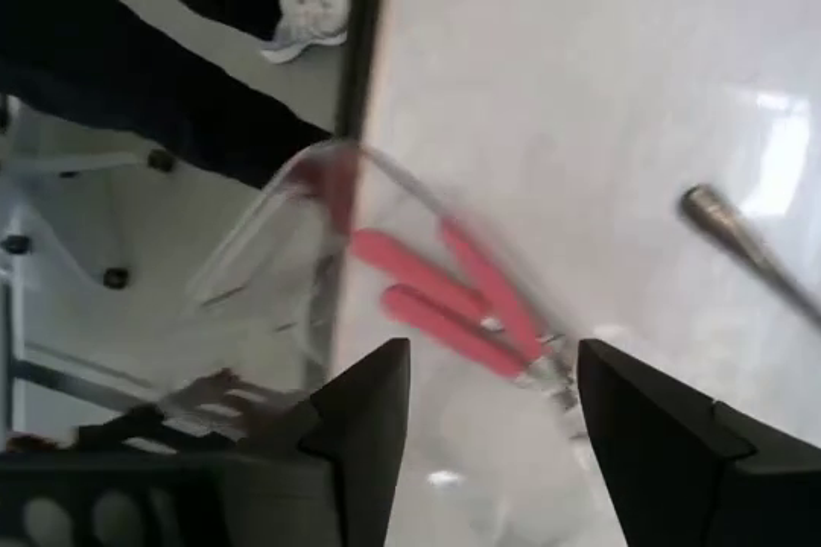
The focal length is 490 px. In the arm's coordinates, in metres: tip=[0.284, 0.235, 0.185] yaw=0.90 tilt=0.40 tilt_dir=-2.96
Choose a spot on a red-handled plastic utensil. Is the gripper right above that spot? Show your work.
Red-handled plastic utensil: at (408, 306)
Spot straight below the gripper: (568, 278)
Gap right in the image ≈ -0.101 m
Gap up in the image ≈ -0.021 m
Image right, in the arm's axes = (cos(yaw), sin(yaw)) = (cos(0.90), sin(0.90)) = (0.622, 0.783)
Image up, in the arm's axes = (-sin(yaw), cos(yaw)) = (-0.783, 0.622)
Move = gap right × image right + gap up × image up = -0.101 × (0.622, 0.783) + (-0.021) × (-0.783, 0.622) = (-0.046, -0.092) m
New position = tip + move = (0.284, 0.235) + (-0.046, -0.092) = (0.238, 0.143) m
Length of the move = √((-0.046)² + (-0.092)²) = 0.103 m
Lined up (within 0.02 m)? 0.103 ≥ 0.02, so no
